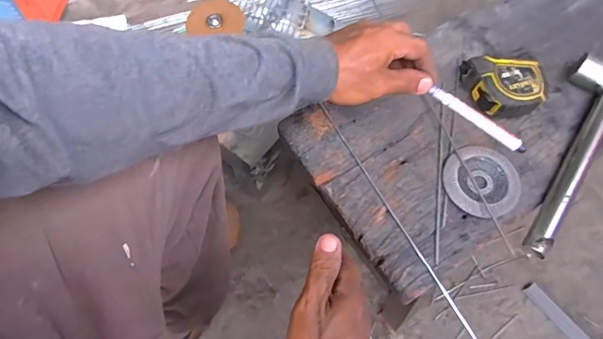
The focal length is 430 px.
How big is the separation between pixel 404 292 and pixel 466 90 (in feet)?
0.839

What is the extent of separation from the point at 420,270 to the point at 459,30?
32.5cm

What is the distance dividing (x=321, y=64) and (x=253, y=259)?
554 mm

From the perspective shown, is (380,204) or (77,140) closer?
(77,140)

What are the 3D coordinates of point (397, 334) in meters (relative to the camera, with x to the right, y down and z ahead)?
(0.176, 0.304, 0.794)

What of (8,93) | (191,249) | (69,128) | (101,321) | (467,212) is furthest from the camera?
(191,249)

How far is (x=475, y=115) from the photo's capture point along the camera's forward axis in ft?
1.386

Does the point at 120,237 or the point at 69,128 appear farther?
the point at 120,237

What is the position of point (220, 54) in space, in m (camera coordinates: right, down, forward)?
(-0.062, -0.088, 0.321)

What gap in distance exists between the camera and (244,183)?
0.892 meters

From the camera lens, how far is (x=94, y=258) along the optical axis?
381 millimetres

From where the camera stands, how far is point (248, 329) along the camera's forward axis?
79.5 centimetres

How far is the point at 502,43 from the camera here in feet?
1.848

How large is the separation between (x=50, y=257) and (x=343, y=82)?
306mm

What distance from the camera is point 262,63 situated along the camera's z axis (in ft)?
1.087

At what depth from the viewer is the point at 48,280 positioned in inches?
15.06

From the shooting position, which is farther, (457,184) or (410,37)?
(457,184)

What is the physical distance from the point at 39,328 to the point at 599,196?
1013mm

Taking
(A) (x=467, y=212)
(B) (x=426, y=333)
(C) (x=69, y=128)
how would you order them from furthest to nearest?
1. (B) (x=426, y=333)
2. (A) (x=467, y=212)
3. (C) (x=69, y=128)

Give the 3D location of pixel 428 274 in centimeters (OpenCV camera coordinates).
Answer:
(13.0, 10.7, 44.2)

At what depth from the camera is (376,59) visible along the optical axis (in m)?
0.372

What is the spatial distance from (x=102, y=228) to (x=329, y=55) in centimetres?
26.1

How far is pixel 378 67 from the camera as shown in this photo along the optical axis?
375 millimetres
